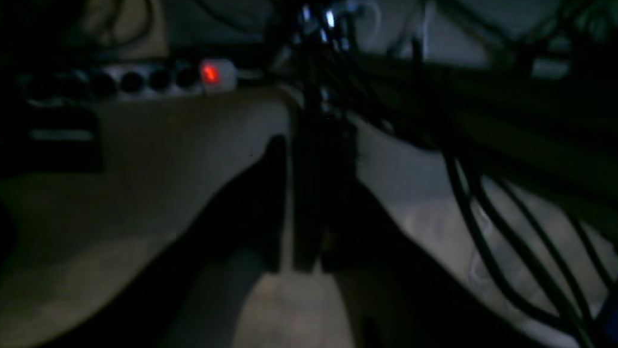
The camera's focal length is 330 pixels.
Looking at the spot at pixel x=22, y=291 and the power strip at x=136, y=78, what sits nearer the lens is the power strip at x=136, y=78.
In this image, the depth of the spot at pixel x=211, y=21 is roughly fifty-five centimetres.
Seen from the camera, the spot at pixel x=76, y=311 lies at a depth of sixty-nine centimetres.
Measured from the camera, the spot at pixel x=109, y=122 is fifty-seven centimetres away.
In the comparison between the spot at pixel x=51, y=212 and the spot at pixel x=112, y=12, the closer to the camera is the spot at pixel x=112, y=12.
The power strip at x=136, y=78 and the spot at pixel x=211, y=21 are sixteen centimetres apart.
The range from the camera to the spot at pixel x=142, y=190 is sixty-three centimetres.
